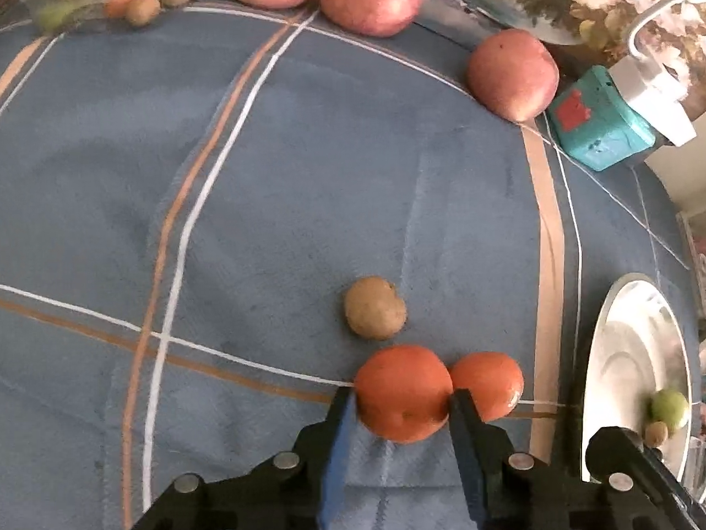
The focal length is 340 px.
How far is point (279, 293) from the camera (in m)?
0.136
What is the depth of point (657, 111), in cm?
20.2
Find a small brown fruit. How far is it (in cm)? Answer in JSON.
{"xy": [373, 306], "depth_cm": 13.3}
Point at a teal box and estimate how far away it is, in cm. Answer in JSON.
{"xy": [599, 129], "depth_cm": 24.0}
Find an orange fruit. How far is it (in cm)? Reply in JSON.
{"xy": [403, 385], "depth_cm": 12.0}
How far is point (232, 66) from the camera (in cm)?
14.5
